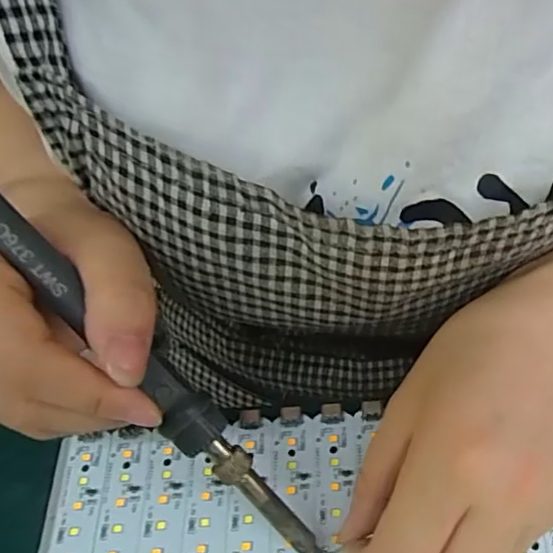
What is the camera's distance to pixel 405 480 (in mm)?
154

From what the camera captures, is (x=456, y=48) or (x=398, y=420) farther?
(x=398, y=420)

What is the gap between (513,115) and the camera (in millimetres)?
168

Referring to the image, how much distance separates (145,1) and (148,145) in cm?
4.4

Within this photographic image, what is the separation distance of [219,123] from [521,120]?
0.099 m

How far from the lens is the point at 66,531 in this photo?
0.736 ft

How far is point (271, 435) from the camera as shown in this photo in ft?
0.755

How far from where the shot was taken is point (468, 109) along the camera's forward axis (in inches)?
6.40

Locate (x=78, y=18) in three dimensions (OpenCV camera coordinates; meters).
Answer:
(-0.059, -0.080, 0.201)

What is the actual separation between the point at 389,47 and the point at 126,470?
18.8 cm

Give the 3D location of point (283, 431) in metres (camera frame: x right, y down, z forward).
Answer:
(0.006, 0.067, 0.229)

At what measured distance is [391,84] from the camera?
0.585 ft

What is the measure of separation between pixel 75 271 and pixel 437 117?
0.402 feet

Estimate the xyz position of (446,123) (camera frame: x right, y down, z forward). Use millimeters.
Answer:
(53, -45, 165)

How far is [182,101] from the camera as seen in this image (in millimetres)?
200

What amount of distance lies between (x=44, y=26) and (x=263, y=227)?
0.093 meters

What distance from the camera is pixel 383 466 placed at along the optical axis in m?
0.184

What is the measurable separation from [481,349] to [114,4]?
0.160 meters

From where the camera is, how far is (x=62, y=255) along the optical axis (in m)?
0.192
